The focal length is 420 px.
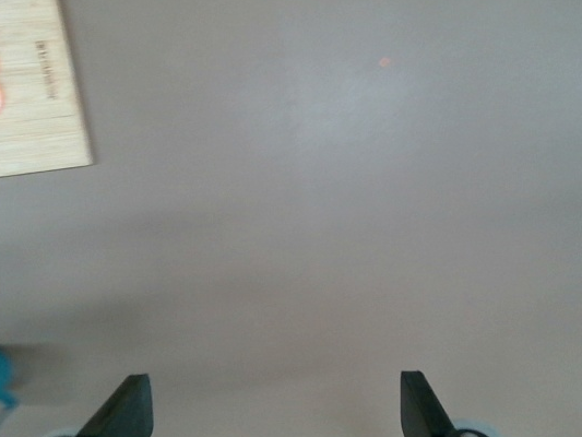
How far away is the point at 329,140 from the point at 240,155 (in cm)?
12.6

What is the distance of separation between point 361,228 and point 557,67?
1.245 ft

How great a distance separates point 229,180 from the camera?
59.3 cm

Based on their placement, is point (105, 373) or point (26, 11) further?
point (105, 373)

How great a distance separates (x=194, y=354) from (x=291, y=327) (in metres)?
0.148

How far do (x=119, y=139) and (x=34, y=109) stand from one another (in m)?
0.104

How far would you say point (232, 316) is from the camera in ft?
2.049

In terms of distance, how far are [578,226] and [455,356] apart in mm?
288

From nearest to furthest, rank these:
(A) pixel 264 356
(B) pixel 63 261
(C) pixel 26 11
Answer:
1. (C) pixel 26 11
2. (B) pixel 63 261
3. (A) pixel 264 356

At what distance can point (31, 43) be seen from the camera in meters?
0.529

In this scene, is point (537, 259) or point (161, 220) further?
point (537, 259)

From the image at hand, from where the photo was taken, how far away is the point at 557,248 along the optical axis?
66.4 cm

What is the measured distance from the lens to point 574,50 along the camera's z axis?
2.018 ft

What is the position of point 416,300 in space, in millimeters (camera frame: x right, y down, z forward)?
(196, 129, 652)

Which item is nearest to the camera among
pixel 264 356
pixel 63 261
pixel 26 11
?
pixel 26 11

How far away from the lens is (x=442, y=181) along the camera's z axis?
62.6 cm

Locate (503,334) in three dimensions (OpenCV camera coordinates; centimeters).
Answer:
(35.1, 19.2, 67.7)

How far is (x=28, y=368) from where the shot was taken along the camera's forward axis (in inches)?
23.80

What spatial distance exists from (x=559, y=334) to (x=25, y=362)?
83.4 centimetres

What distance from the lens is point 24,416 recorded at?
2.020 ft

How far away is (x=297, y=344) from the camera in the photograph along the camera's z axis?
642 mm

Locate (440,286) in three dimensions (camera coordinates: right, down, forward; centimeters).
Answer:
(23.5, 10.7, 65.2)

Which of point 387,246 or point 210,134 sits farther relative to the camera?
point 387,246
